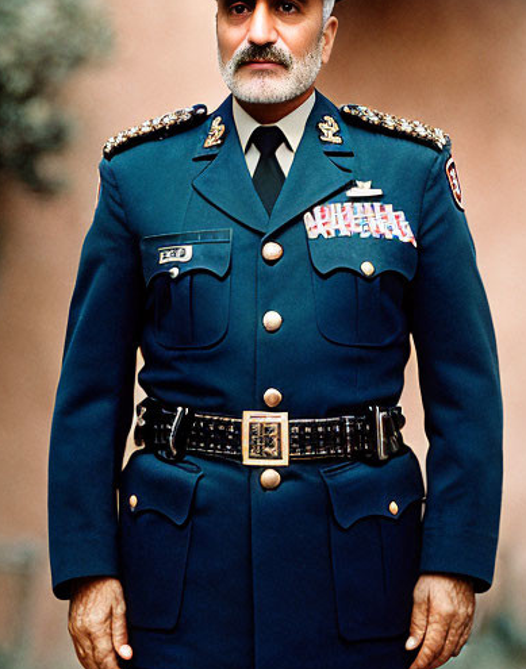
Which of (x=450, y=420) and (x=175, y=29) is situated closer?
(x=450, y=420)

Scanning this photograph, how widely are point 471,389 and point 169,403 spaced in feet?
1.63

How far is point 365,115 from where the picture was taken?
2.53 meters

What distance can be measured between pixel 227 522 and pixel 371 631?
28cm

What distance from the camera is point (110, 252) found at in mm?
2422

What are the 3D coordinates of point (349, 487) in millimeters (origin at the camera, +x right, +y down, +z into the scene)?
(138, 243, 2304)

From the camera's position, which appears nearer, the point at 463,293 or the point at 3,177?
the point at 463,293

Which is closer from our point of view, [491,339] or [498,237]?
[491,339]

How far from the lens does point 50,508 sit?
2424mm

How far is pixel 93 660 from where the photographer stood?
2.33m

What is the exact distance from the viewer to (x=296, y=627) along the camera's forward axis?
2.27 metres

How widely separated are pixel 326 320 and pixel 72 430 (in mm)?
464

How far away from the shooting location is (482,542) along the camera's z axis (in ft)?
7.65

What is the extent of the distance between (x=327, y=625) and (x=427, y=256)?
0.62 m

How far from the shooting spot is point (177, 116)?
2.57 meters

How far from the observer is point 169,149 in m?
2.52

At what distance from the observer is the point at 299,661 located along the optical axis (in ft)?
7.40

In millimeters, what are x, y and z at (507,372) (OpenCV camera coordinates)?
(1257, 193, 7408)

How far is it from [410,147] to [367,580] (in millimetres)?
747

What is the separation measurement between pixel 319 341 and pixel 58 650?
4715 millimetres

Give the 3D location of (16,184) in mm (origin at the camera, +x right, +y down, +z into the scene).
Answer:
(-1158, -705, 6685)
